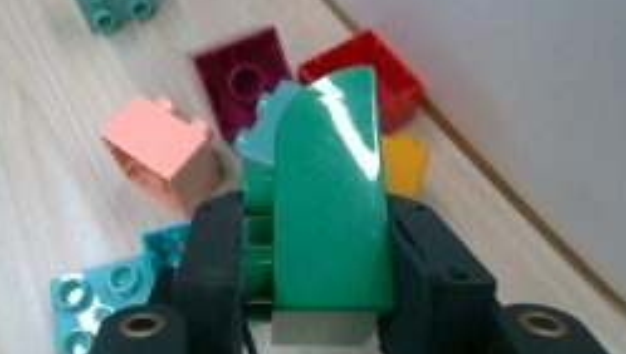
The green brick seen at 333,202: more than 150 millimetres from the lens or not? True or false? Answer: False
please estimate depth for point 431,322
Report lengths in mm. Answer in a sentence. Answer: It's about 75 millimetres away.
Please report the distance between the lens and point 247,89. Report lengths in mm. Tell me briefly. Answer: Roughly 199 millimetres.
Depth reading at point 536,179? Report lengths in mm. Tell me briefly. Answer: Somewhere near 169 millimetres.
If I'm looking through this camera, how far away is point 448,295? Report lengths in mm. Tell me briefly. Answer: About 74 millimetres.
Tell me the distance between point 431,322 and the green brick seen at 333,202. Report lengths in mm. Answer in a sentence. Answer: The distance is about 28 millimetres.
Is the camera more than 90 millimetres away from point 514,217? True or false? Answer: True
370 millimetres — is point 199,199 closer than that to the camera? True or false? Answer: True
